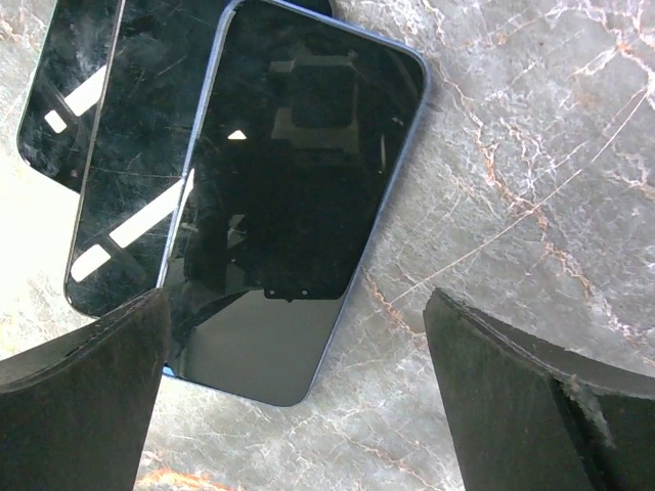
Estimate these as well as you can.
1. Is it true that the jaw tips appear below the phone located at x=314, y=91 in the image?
yes
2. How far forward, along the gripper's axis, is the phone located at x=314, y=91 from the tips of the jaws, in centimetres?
5.5 cm
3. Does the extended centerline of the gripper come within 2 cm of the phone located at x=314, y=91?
no
